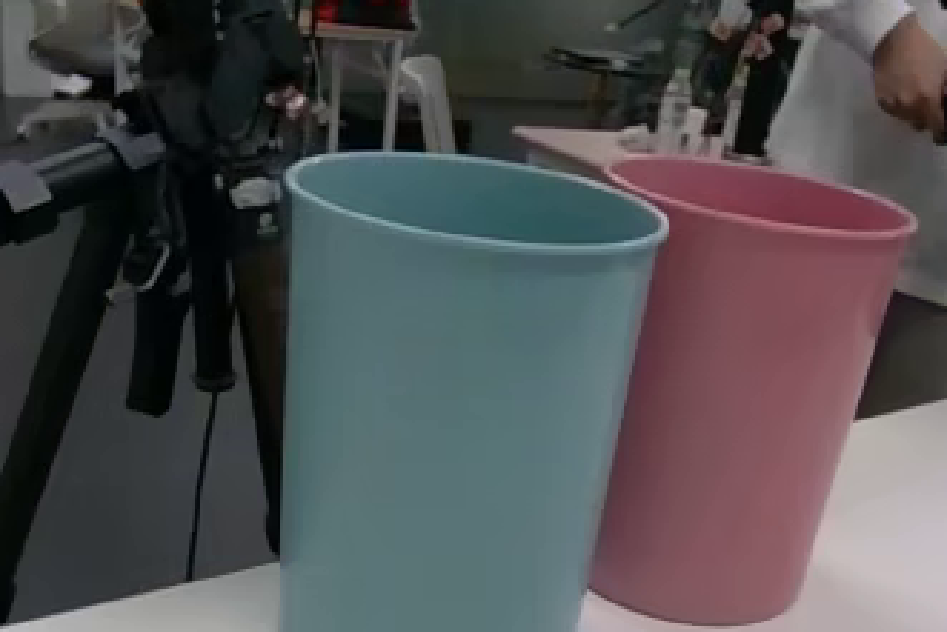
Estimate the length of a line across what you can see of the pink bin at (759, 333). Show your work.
Actual span ≈ 24.2 cm
Edges: (729, 625), (764, 169)
Span in pixels = √((764 − 729)² + (625 − 169)²) = 457 px
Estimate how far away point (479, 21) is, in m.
5.134
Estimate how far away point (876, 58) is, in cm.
101.6
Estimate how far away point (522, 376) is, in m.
0.399
